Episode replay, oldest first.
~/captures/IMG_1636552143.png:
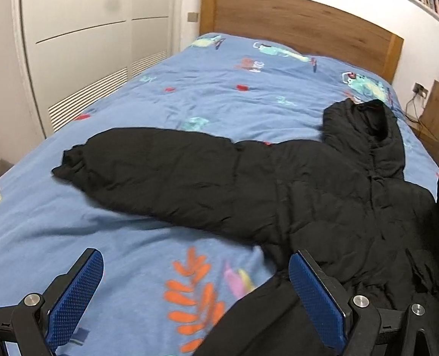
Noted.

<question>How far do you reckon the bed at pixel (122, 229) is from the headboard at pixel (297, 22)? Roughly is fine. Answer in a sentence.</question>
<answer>Going straight from the bed at pixel (122, 229) to the headboard at pixel (297, 22) covers 175 cm.</answer>
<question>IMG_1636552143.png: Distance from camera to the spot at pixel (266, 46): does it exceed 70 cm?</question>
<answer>Yes.</answer>
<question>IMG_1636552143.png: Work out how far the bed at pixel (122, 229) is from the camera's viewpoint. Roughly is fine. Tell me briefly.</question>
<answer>The bed at pixel (122, 229) sits 31 cm from the camera.</answer>
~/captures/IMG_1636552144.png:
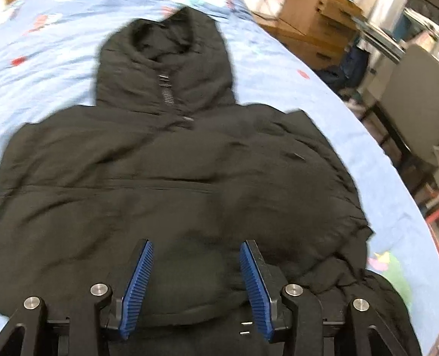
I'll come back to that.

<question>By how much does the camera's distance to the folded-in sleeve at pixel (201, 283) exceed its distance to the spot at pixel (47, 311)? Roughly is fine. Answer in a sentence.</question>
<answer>Seen from the camera, the folded-in sleeve at pixel (201, 283) lies further off than the spot at pixel (47, 311) by about 11 cm.</answer>
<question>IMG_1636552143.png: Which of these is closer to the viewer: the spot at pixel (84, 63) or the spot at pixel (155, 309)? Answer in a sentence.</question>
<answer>Of the spot at pixel (155, 309) and the spot at pixel (84, 63), the one nearer the lens is the spot at pixel (155, 309).</answer>
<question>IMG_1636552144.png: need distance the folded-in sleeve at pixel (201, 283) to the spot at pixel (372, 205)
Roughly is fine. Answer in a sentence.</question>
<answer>The actual distance between the folded-in sleeve at pixel (201, 283) and the spot at pixel (372, 205) is close to 41 cm.</answer>
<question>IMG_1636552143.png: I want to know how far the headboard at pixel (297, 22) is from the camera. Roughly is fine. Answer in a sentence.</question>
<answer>Looking through the camera, the headboard at pixel (297, 22) is about 135 cm away.</answer>
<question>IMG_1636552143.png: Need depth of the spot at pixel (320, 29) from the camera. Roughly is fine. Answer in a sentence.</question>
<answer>Along the camera's viewing axis, the spot at pixel (320, 29) is 133 cm out.</answer>
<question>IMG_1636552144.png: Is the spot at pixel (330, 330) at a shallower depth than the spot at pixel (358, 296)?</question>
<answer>Yes.</answer>
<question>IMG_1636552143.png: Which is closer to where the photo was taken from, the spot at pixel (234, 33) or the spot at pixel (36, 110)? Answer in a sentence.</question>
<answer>Out of the spot at pixel (234, 33) and the spot at pixel (36, 110), closest to the camera is the spot at pixel (36, 110).</answer>
